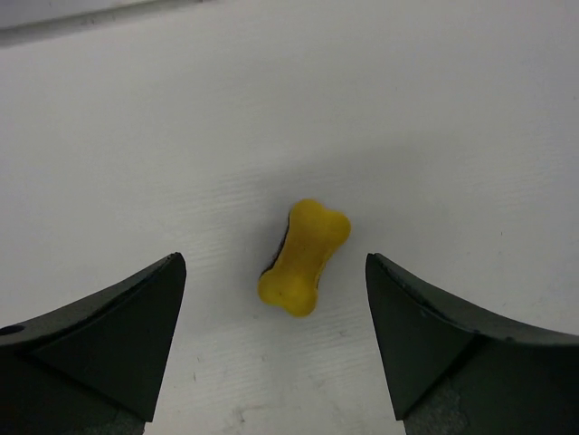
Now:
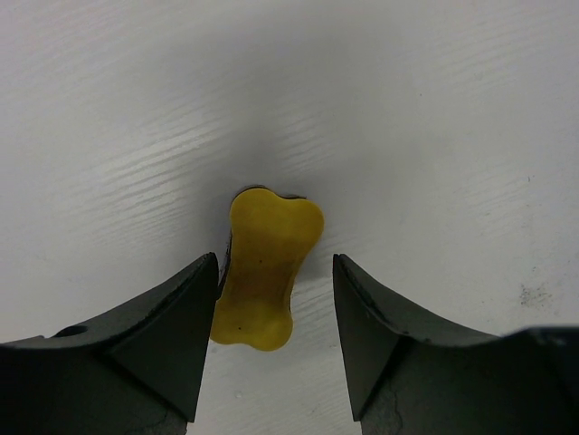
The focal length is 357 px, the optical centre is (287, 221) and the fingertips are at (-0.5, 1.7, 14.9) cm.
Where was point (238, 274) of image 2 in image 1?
[287, 254]
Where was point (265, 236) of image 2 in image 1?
[310, 232]
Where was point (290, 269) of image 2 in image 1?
[323, 258]
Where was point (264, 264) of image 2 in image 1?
[306, 251]
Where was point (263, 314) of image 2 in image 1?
[298, 288]
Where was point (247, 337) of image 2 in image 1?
[284, 302]
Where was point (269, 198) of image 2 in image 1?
[318, 207]
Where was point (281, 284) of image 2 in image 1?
[315, 267]
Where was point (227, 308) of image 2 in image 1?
[275, 277]
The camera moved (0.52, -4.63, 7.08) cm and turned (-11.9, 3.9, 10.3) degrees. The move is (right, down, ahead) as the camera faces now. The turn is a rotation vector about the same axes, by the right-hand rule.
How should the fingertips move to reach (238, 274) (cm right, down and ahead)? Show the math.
In image 1: (287, 254)
Lens distortion: small
Without the rotation = (287, 254) rotated by (11.9, -3.9, -10.3) degrees = (262, 182)
Parallax in y = 182 - 274 = -92 px
Pixels from centre = 182 - 221 = -39 px
Depth = (focal length * move down - pixels from centre * move ahead) / parallax = (357 * (-4.63) - (-39) * 7.08) / (-92) = (-1652.91 - (-276.12)) / (-92) = -1376.79 / (-92) = 15.0 cm
Right of the camera = (x - centre x) * depth / focal length = (238 - 287) * 15.0 / 357 = -2.1 cm
Down from the camera = (y - centre y) * depth / focal length = (274 - 221) * 15.0 / 357 = 2.2 cm
From the fingertips = (right, down, depth) - fingertips = (-2.1, 2.2, 15.0) - (-0.5, 1.7, 14.9) = (-1.6, 0.5, 0.1) cm
Between the fingers? yes
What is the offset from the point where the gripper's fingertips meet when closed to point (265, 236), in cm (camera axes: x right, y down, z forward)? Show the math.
In image 1: (310, 232)
Lens distortion: small
Without the rotation = (310, 232) rotated by (11.9, -3.9, -10.3) degrees = (281, 155)
Parallax in y = 155 - 236 = -81 px
Pixels from centre = 155 - 221 = -66 px
Depth = (focal length * move down - pixels from centre * move ahead) / parallax = (357 * (-4.63) - (-66) * 7.08) / (-81) = (-1652.91 - (-467.28)) / (-81) = -1185.63 / (-81) = 14.6 cm
Right of the camera = (x - centre x) * depth / focal length = (265 - 287) * 14.6 / 357 = -0.9 cm
Down from the camera = (y - centre y) * depth / focal length = (236 - 221) * 14.6 / 357 = 0.6 cm
From the fingertips = (right, down, depth) - fingertips = (-0.9, 0.6, 14.6) - (-0.5, 1.7, 14.9) = (-0.4, -1.1, -0.3) cm
Between the fingers? maybe
